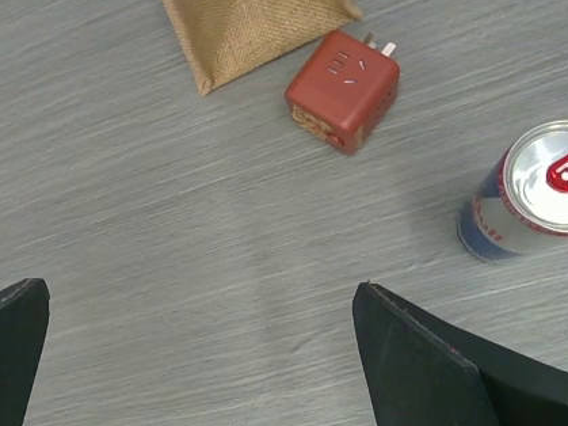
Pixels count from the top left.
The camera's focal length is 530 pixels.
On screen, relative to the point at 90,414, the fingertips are higher.
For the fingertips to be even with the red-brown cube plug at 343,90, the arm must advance 21.1 centimetres.
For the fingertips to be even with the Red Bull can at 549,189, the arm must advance 8.2 centimetres.
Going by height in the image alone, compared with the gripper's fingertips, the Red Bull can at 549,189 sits higher.
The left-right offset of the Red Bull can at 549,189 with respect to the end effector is 15.3 centimetres to the right.
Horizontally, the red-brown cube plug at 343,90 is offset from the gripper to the right.
